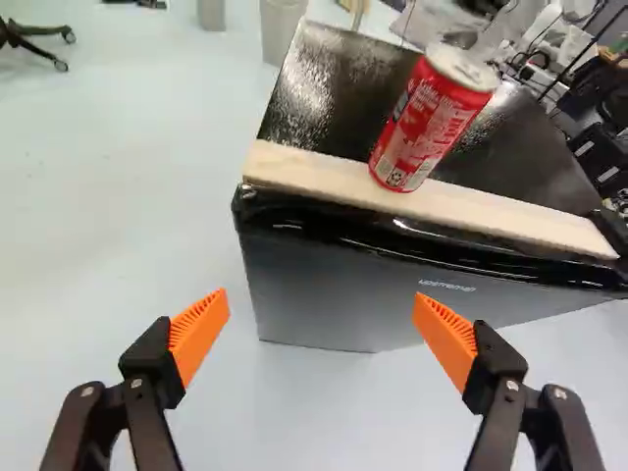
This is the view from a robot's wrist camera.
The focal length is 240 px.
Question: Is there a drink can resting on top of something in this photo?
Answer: Yes, there is.

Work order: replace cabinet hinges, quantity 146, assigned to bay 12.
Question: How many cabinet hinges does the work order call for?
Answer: 146 hinges

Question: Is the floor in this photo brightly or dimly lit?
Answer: The floor is brightly lit and looks pale.

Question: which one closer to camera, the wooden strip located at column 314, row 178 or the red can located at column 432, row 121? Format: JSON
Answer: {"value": "red can"}

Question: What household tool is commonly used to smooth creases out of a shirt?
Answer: A clothes iron

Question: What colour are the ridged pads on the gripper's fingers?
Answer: The ridged pads are bright orange.

